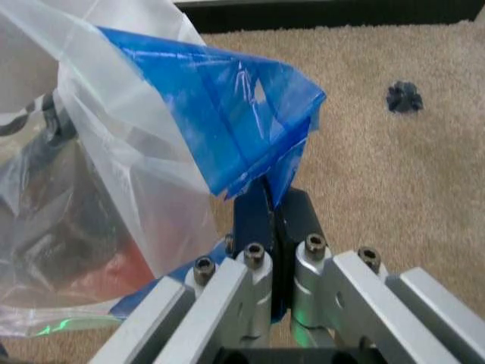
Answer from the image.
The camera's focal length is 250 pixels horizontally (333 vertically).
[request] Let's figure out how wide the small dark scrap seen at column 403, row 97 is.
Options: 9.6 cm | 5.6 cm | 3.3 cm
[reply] 5.6 cm
